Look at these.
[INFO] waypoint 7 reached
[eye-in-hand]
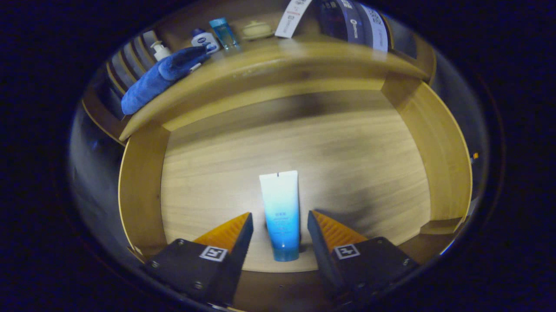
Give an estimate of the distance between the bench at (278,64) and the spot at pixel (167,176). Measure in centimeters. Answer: approx. 28.6 cm
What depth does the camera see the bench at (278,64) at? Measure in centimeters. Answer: approx. 9.9 cm
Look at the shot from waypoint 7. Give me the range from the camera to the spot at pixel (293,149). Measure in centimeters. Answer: approx. 19.0 cm
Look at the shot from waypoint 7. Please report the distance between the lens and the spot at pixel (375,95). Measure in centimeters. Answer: approx. 20.4 cm
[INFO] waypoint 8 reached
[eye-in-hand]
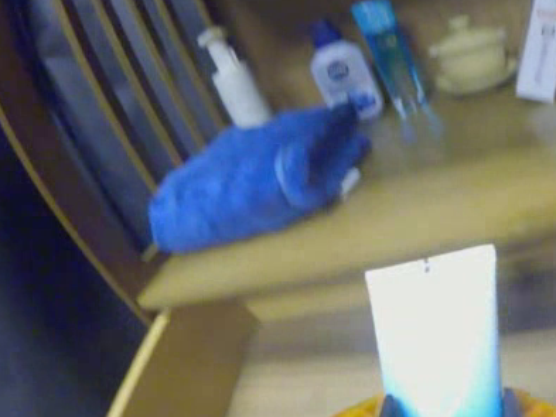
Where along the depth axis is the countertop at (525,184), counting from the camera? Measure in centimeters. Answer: approx. 24.7 cm
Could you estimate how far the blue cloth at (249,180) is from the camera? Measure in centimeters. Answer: approx. 33.5 cm
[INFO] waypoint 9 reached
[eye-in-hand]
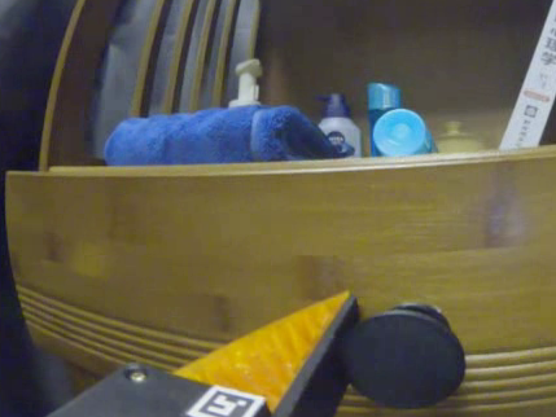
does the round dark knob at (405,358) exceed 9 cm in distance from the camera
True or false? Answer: true
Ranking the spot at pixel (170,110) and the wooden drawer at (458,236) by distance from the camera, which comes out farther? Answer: the spot at pixel (170,110)
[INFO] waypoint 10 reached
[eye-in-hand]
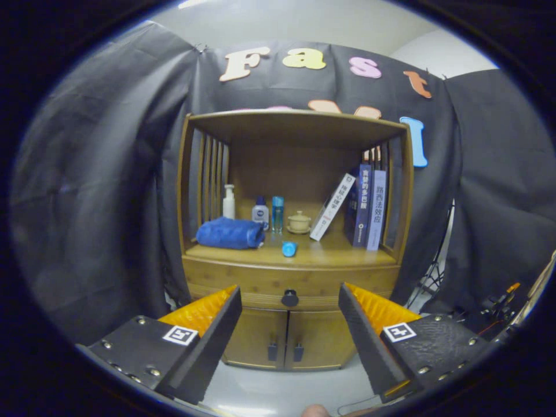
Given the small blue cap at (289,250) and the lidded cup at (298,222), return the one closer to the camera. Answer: the small blue cap
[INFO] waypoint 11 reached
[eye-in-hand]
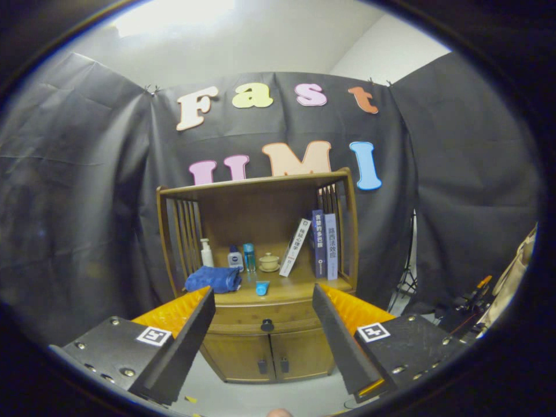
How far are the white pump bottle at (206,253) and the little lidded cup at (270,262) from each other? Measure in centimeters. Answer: approx. 26.2 cm
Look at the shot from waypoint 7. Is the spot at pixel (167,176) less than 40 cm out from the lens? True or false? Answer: true
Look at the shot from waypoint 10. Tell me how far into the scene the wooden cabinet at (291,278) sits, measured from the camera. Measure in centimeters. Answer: approx. 39.3 cm
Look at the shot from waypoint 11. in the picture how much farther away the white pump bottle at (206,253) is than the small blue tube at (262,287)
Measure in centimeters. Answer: approx. 18.9 cm
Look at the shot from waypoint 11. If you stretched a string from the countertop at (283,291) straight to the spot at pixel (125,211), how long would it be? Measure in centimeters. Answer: approx. 81.0 cm
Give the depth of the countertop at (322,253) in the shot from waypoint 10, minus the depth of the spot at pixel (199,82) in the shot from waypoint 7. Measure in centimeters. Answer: 35.7 cm
